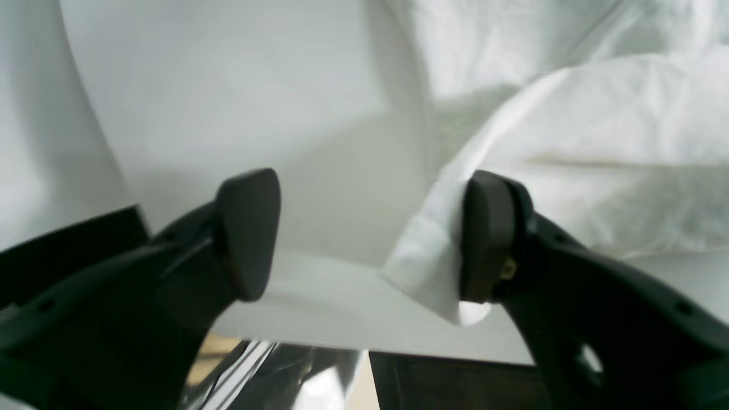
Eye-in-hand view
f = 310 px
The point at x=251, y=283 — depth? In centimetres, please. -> Close to 9.0 centimetres.
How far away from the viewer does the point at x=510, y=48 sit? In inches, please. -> I'd estimate 6.0 inches.
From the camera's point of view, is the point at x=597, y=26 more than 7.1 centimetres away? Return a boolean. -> True
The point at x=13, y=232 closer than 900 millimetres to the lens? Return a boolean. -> True
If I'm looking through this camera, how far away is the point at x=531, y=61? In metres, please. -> I'd estimate 0.152 metres.
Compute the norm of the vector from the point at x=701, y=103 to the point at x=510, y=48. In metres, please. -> About 0.087 metres, straight-line.
